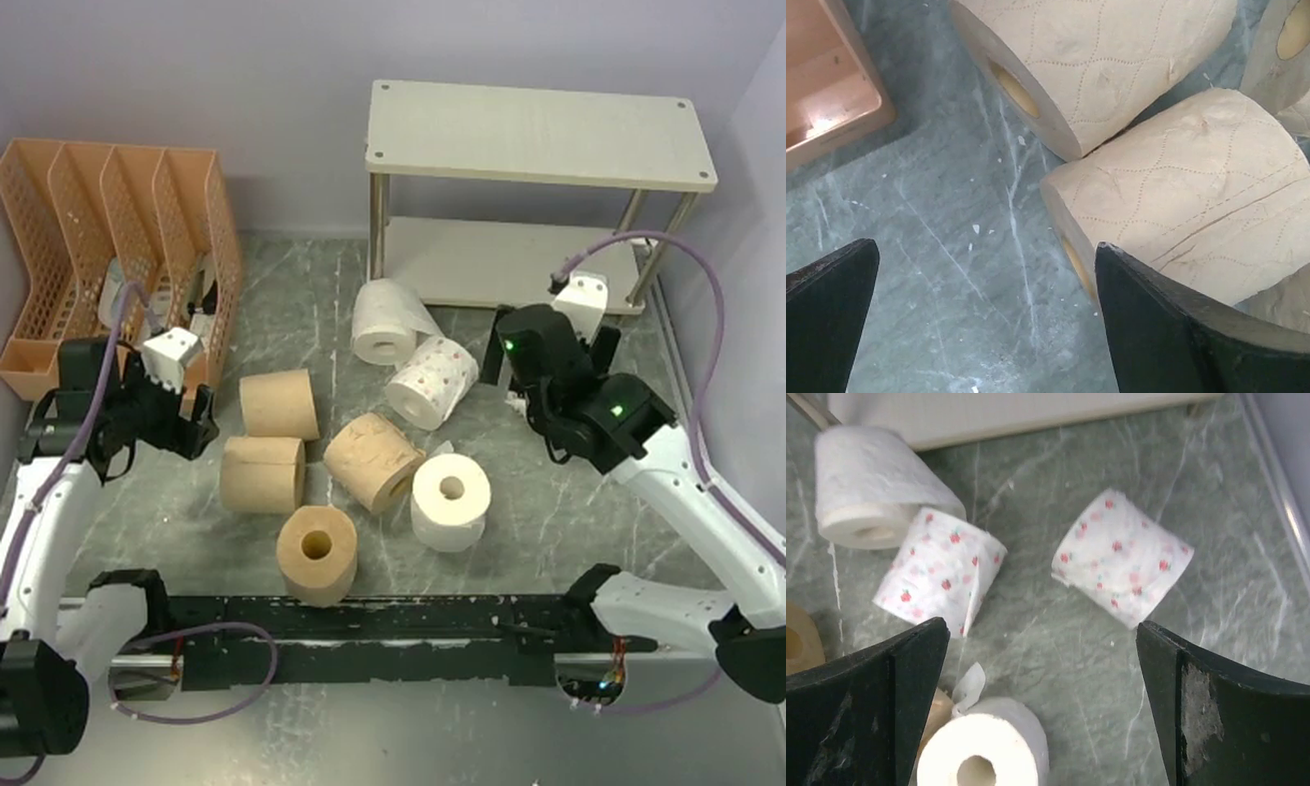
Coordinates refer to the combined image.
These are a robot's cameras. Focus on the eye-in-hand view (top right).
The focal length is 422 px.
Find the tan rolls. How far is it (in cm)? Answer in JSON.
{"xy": [1207, 198], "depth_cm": 18.6}
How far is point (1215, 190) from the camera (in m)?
0.19
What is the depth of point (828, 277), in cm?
10.6
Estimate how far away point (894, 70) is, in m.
0.28
